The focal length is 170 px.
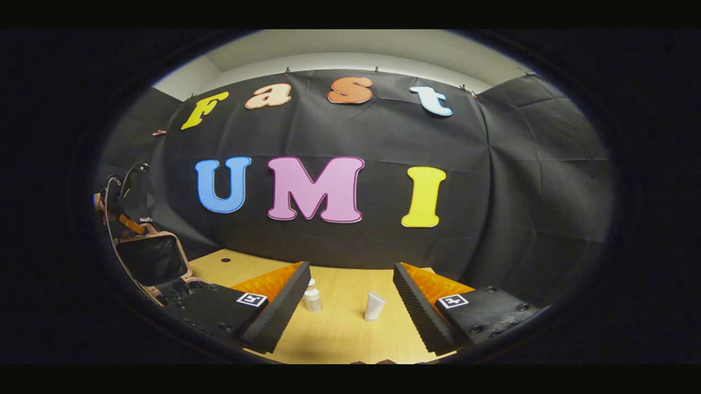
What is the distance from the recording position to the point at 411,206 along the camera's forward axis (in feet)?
2.040

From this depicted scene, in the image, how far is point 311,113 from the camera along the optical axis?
21.42 inches

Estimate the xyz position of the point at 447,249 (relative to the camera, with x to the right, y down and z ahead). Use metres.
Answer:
(0.460, 0.214, 0.665)

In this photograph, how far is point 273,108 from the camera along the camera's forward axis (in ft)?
1.734

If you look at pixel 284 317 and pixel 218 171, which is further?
pixel 218 171

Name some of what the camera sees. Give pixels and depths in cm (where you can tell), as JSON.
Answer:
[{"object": "raised lid", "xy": [153, 257]}, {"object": "pump bottle", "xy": [312, 296], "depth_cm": 38.6}, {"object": "white tube", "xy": [374, 305], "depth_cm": 34.7}]

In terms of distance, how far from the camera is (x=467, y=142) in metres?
0.544

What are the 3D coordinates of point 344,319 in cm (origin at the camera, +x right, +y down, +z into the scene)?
(-1.9, 37.5, 38.8)

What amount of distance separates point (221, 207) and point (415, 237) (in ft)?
2.946

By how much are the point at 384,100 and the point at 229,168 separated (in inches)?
29.90

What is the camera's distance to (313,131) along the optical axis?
56.0 centimetres

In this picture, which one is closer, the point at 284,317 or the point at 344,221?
the point at 284,317

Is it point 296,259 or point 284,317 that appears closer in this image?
point 284,317

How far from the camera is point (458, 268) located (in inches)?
27.35

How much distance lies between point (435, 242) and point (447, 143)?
495mm

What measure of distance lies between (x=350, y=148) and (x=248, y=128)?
497 millimetres

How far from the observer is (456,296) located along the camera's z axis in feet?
0.218

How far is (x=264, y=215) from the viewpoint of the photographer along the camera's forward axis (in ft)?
2.113
